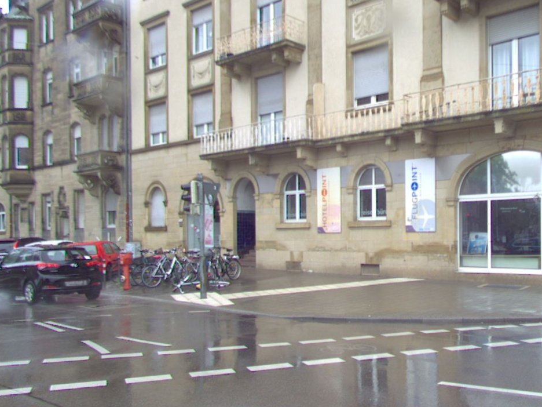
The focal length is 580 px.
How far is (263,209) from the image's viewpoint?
22831 mm

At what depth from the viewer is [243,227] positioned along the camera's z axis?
2451 cm

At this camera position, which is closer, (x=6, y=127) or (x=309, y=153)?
(x=309, y=153)

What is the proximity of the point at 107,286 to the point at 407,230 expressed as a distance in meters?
8.73

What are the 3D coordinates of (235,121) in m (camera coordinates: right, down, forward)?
(-1.34, -3.22, 24.22)

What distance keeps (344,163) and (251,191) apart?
6.22 meters

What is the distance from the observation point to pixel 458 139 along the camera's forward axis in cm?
1643

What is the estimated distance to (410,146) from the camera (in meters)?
17.7

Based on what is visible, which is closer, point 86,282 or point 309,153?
point 86,282

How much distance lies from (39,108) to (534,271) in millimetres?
32284

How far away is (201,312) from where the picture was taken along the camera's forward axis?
43.4 feet

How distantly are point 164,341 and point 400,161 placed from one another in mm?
14768

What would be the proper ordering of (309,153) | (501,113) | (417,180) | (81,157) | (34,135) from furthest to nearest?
(34,135), (81,157), (309,153), (417,180), (501,113)

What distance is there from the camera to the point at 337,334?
1952 cm

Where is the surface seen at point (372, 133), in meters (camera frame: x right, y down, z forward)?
(3.24, -2.16, 18.18)

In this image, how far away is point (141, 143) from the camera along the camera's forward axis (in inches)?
1167

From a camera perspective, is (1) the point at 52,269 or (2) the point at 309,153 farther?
(2) the point at 309,153

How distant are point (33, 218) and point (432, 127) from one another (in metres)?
29.2

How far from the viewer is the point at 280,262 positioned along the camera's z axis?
2196 centimetres

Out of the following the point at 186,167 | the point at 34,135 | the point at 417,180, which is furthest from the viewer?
the point at 34,135

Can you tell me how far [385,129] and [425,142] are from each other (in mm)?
1579

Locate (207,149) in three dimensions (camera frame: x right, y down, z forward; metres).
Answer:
(-2.48, -2.11, 24.22)

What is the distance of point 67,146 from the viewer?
3527 cm
